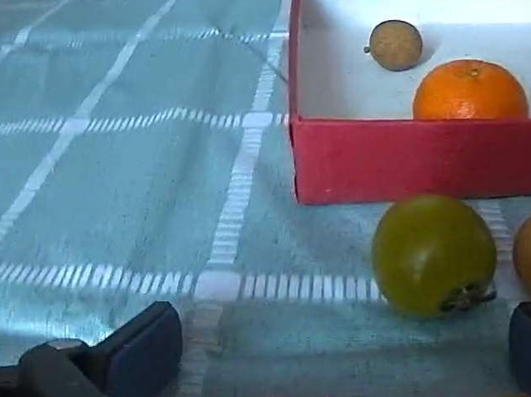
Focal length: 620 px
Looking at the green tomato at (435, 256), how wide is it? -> I'd estimate 3.3cm.
